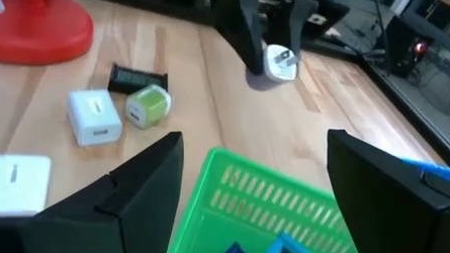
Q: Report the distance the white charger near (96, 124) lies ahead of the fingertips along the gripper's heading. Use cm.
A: ~15.3 centimetres
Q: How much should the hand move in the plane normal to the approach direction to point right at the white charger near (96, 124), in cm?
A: 12.4 centimetres left / 6.7 centimetres down
